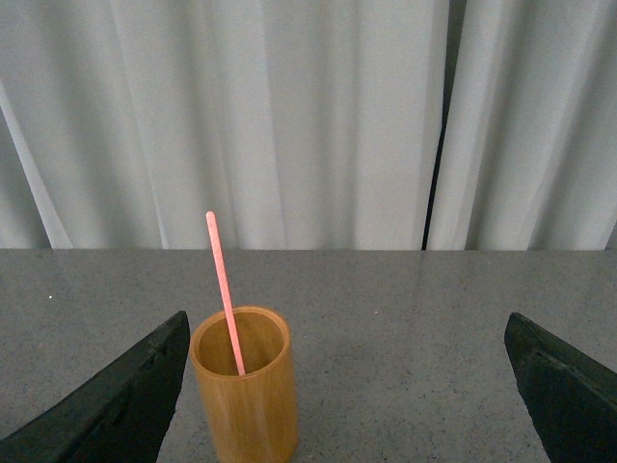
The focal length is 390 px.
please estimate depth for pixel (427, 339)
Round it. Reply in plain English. 47cm.
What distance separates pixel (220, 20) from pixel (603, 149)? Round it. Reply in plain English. Around 59cm.
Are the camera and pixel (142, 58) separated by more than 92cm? Nope
